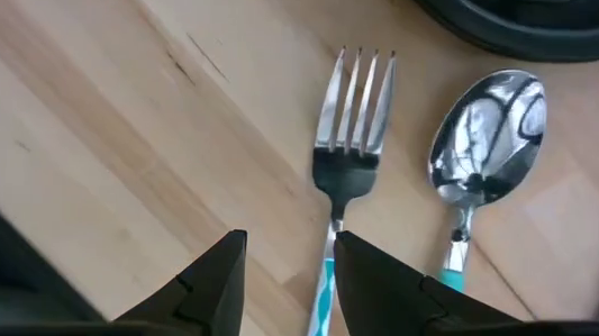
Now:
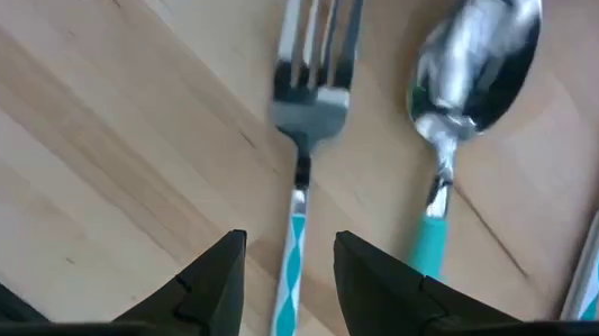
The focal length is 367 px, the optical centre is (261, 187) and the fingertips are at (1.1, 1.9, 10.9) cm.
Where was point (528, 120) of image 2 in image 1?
[543, 190]
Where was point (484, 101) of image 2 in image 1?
[500, 172]
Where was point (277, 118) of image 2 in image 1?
[315, 176]
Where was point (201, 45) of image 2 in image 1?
[256, 114]
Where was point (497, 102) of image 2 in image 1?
[511, 174]
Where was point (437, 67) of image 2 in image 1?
[456, 143]
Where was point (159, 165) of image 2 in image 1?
[216, 209]
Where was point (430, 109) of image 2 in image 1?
[450, 176]
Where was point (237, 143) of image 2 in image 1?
[281, 195]
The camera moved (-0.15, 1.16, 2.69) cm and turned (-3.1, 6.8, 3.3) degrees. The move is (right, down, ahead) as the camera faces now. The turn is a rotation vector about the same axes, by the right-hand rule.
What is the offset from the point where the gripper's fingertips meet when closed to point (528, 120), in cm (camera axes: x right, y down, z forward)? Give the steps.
Same point in image 1: (543, 190)
Lens distortion: small
Without the rotation = (543, 190) rotated by (3.1, -6.8, -3.3) degrees = (479, 157)
Disparity in x = 479 - 528 = -49 px
Pixels from centre = 479 - 261 = 218 px
Depth = (focal length * move right - pixels from centre * move ahead) / disparity = (367 * (-0.15) - 218 * 2.69) / (-49) = (-55.05 - 586.42) / (-49) = -641.47 / (-49) = 13.1 cm
Right of the camera ~ 9.7 cm
Down from the camera ~ -2.4 cm
From the fingertips = (right, down, depth) - fingertips = (9.7, -2.4, 13.1) - (1.1, 1.9, 10.9) = (8.6, -4.3, 2.2) cm
Is that point where the fingertips would close? no
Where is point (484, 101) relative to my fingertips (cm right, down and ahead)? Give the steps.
Same point in image 1: (500, 172)
Lens distortion: small
Without the rotation = (500, 172) rotated by (3.1, -6.8, -3.3) degrees = (441, 142)
Disparity in x = 441 - 484 = -43 px
Pixels from centre = 441 - 261 = 180 px
Depth = (focal length * move right - pixels from centre * move ahead) / disparity = (367 * (-0.15) - 180 * 2.69) / (-43) = (-55.05 - 484.2) / (-43) = -539.25 / (-43) = 12.5 cm
Right of the camera = (x - centre x) * depth / focal length = (484 - 261) * 12.5 / 367 = 7.6 cm
Down from the camera = (y - centre y) * depth / focal length = (101 - 187) * 12.5 / 367 = -2.9 cm
From the fingertips = (right, down, depth) - fingertips = (7.6, -2.9, 12.5) - (1.1, 1.9, 10.9) = (6.5, -4.8, 1.6) cm
Is that point where the fingertips would close? no
